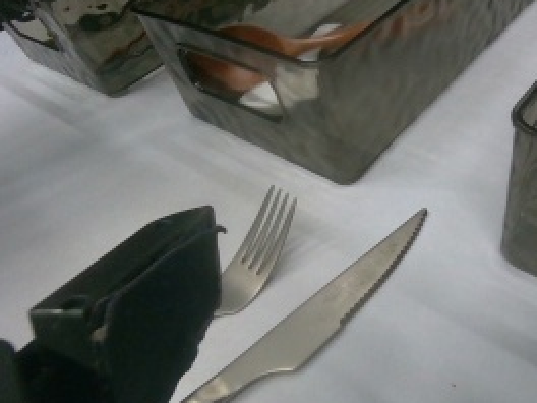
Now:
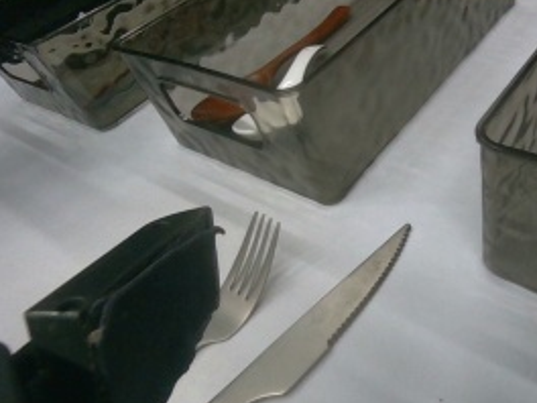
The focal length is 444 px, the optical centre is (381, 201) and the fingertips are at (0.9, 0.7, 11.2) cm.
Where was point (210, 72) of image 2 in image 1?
[233, 40]
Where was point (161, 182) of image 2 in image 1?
[172, 152]
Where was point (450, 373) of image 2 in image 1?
[464, 359]
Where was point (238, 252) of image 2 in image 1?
[251, 226]
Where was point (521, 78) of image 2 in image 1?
out of view
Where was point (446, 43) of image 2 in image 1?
[470, 30]
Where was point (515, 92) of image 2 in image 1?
out of view
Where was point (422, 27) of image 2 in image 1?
[449, 11]
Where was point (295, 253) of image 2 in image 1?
[309, 231]
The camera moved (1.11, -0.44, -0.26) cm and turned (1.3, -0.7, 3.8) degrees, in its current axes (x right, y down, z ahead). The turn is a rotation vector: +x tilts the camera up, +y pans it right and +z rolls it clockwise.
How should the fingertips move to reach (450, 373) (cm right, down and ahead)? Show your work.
Match in image 1: (464, 359)
Lens distortion: small
Without the rotation = (464, 359) rotated by (-1.3, 0.7, -3.8) degrees = (481, 365)
Disparity in x = 481 - 450 = 31 px
Pixels from centre = 481 - 381 = 100 px
Depth = (focal length * move right - pixels from centre * move ahead) / disparity = (444 * 1.11 - 100 * (-0.26)) / 31 = (492.84 - (-26)) / 31 = 518.84 / 31 = 16.7 cm
Right of the camera = (x - centre x) * depth / focal length = (450 - 381) * 16.7 / 444 = 2.6 cm
Down from the camera = (y - centre y) * depth / focal length = (373 - 201) * 16.7 / 444 = 6.5 cm
From the fingertips = (right, down, depth) - fingertips = (2.6, 6.5, 16.7) - (0.9, 0.7, 11.2) = (1.7, 5.8, 5.5) cm
If I closed now, would that point be between the fingertips? no
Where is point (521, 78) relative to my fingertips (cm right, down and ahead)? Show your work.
Match in image 1: out of view, so can't triangulate
Depth by eye: about 16.6 cm
Right of the camera = (x - centre x) * depth / focal length = (521 - 381) * 16.6 / 444 = 5.2 cm
Down from the camera = (y - centre y) * depth / focal length = (78 - 201) * 16.6 / 444 = -4.6 cm
From the fingertips = (right, down, depth) - fingertips = (5.2, -4.6, 16.6) - (0.9, 0.7, 11.2) = (4.3, -5.3, 5.4) cm
If I closed now, would that point be between the fingertips? no
